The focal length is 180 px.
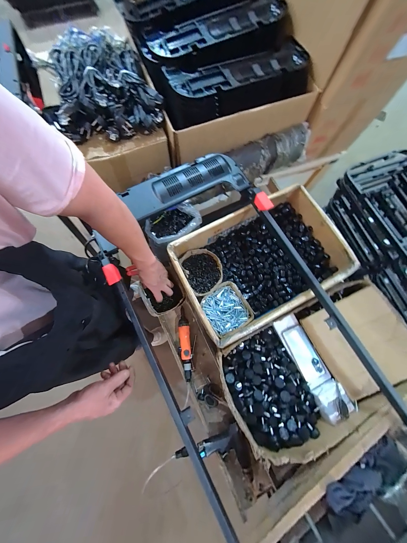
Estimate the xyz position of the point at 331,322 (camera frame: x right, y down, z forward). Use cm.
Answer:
(34.4, 13.6, 49.0)

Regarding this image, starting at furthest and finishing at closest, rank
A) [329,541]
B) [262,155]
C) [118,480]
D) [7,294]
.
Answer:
1. [118,480]
2. [262,155]
3. [329,541]
4. [7,294]

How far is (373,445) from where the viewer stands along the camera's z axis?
0.45 metres

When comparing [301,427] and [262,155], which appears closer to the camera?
[301,427]

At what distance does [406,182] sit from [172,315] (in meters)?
1.65

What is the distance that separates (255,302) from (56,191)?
1.937ft

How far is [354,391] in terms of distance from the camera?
1.747 ft

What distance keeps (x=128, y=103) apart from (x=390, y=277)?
1.42 meters

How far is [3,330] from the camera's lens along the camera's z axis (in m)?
0.25

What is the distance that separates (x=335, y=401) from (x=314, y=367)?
0.09 meters

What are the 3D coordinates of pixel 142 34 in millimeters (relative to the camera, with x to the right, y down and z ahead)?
(-200, -779, 599)

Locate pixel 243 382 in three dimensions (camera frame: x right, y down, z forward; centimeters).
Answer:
(12.2, 34.1, 56.0)

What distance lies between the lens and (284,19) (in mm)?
611

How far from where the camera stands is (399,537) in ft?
1.28

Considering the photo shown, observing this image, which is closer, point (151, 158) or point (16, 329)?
point (16, 329)

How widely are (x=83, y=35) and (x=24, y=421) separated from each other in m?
1.17

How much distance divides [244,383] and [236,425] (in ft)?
0.62

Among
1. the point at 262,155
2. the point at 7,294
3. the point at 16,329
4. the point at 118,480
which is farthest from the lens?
the point at 118,480

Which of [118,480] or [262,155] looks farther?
[118,480]

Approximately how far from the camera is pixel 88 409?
0.37 meters

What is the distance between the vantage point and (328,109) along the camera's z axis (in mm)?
708

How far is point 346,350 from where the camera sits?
0.55m

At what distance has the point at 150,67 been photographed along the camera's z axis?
604 millimetres
